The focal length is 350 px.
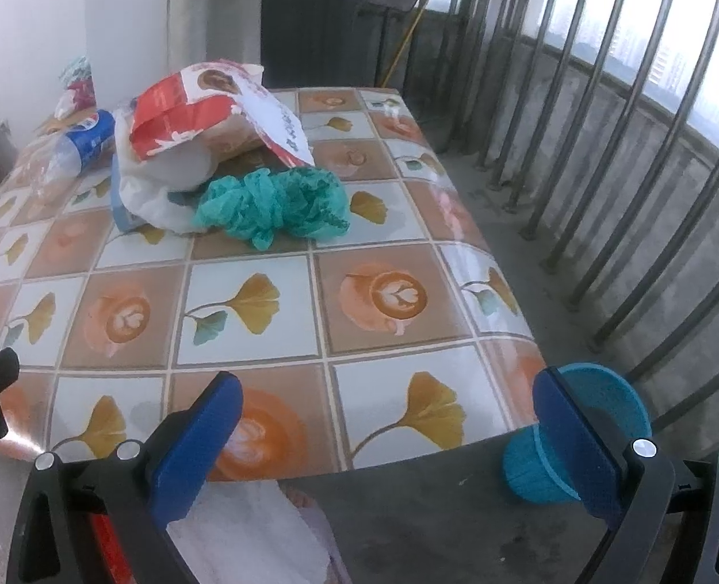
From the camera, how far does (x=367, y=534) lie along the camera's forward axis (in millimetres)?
517

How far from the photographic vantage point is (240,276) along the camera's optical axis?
25.5cm

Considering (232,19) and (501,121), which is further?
(501,121)

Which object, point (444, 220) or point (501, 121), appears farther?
point (501, 121)

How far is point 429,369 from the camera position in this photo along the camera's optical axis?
0.719 ft

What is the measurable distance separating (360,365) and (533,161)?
1.162 meters

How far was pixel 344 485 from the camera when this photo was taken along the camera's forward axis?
575 millimetres

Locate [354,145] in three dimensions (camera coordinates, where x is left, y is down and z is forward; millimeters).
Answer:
(9, -177, 405)

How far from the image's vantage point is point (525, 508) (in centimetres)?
55.9

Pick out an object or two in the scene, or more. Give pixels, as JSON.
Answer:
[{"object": "small teal mesh wastebasket", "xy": [542, 466]}]

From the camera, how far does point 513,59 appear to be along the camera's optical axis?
104.1 centimetres

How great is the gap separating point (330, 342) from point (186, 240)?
6.10 inches

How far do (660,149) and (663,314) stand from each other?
0.403 m

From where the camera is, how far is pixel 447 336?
23.8 centimetres

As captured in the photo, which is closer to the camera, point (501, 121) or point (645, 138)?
point (645, 138)

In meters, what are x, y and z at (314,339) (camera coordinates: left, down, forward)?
(0.029, 0.031, 0.227)

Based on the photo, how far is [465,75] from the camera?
1369 millimetres

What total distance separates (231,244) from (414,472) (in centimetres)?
54.3
